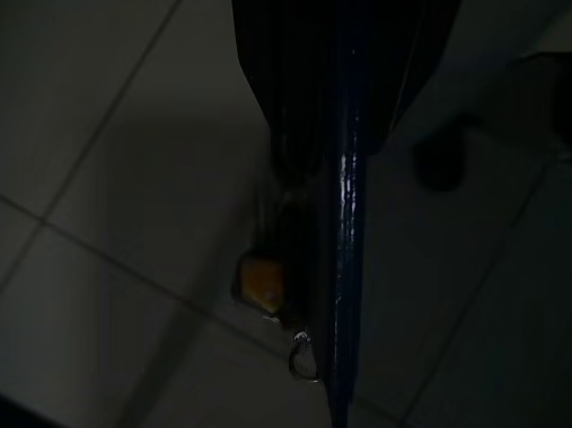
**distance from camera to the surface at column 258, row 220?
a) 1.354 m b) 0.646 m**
b) 0.646 m

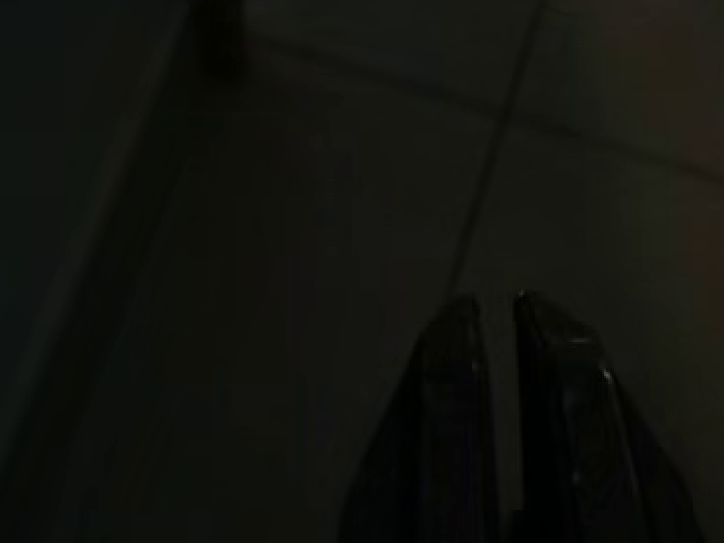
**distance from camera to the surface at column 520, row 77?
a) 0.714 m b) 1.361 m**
a) 0.714 m

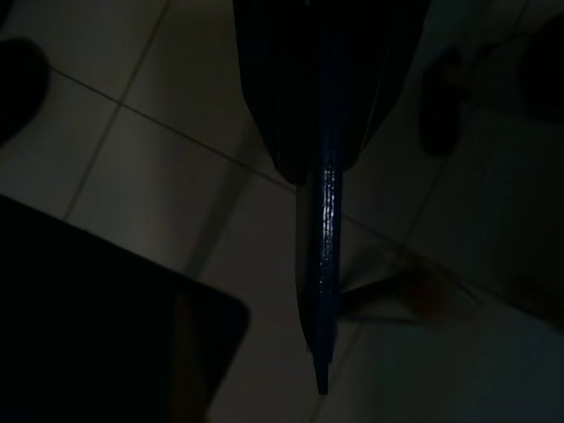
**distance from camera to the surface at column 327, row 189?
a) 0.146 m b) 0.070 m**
b) 0.070 m

